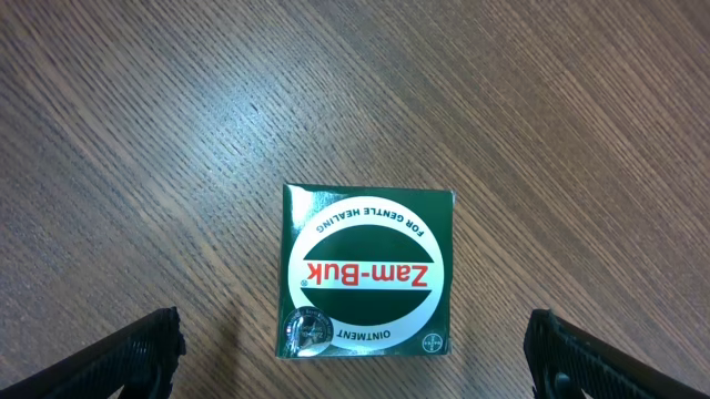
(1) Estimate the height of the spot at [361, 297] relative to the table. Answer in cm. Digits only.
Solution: 2.8
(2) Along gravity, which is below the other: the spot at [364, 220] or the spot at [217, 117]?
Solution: spot at [217, 117]
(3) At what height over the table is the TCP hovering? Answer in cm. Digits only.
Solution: 6.1
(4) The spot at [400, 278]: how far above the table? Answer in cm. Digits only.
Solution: 2.8
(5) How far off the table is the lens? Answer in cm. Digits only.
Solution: 15.7
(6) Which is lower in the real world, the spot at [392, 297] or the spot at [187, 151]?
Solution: spot at [187, 151]
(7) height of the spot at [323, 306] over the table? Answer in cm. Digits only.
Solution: 2.7
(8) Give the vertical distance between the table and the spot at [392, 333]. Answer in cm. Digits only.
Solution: 2.7
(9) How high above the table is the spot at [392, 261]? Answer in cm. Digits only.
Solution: 2.8
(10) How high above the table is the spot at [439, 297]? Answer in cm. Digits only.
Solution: 2.9
